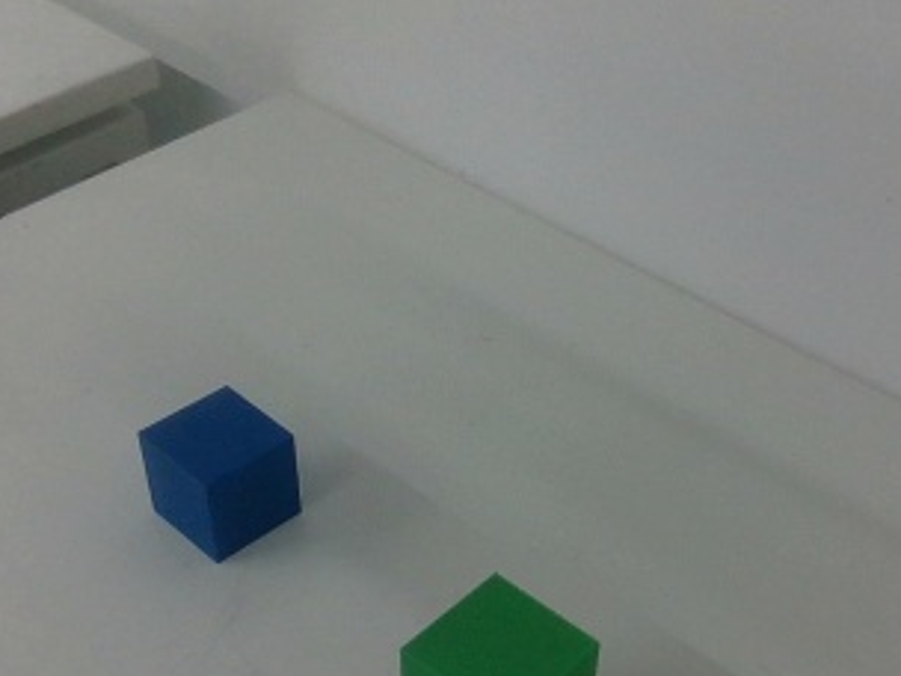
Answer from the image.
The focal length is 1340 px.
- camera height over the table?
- 46.1 cm.
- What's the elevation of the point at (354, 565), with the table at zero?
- 0.0 cm.
